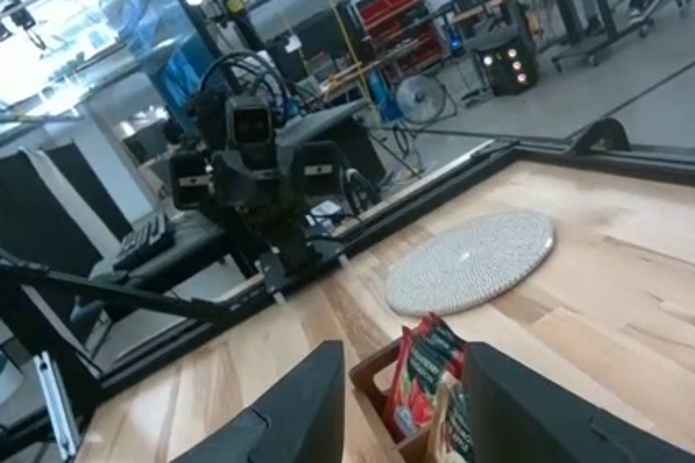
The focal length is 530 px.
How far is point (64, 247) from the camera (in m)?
4.092
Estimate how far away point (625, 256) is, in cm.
46.4
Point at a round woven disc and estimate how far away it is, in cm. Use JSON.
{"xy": [480, 256], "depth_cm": 57.8}
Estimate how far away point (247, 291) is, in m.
0.832
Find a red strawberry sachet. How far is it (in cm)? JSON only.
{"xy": [429, 345], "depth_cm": 36.0}
